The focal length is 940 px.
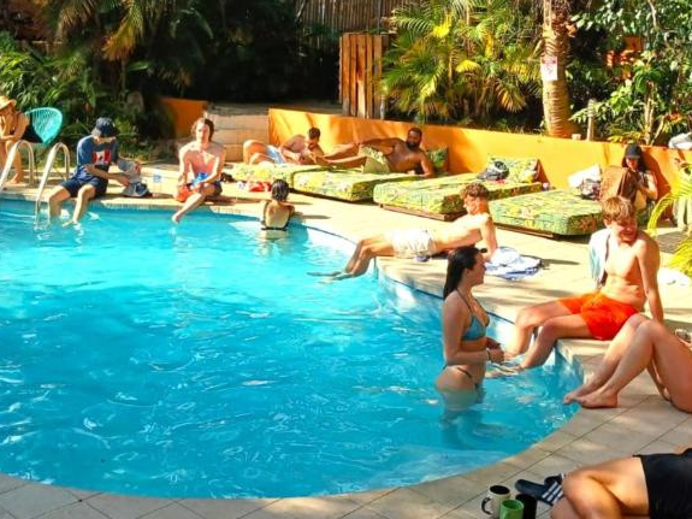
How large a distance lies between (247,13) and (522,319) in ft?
44.0

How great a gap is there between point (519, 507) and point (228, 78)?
51.2 feet

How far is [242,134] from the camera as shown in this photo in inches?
655

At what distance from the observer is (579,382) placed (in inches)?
263

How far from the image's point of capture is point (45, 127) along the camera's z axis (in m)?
14.8

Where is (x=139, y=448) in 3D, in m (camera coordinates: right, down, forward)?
(-1.30, 1.18, 5.98)

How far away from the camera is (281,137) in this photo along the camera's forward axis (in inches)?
641

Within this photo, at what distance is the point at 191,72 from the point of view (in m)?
17.5

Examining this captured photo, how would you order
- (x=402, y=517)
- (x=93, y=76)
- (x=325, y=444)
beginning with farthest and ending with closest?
(x=93, y=76), (x=325, y=444), (x=402, y=517)

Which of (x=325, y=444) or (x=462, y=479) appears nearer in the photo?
(x=462, y=479)

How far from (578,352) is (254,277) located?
13.7ft

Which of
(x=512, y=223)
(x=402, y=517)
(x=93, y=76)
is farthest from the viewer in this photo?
(x=93, y=76)

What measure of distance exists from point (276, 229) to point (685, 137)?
495cm

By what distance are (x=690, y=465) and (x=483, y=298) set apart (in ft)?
14.9

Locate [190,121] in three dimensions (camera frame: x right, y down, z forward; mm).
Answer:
(-2945, -2624, 17654)

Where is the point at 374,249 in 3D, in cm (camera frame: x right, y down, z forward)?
(29, -10, 961)

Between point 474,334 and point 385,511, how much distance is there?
2.50 m

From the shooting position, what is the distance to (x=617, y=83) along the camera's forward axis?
503 inches

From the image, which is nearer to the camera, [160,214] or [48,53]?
[160,214]

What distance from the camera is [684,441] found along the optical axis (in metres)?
5.42

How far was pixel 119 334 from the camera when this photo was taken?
321 inches

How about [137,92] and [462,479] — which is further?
[137,92]

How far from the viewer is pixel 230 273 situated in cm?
1019
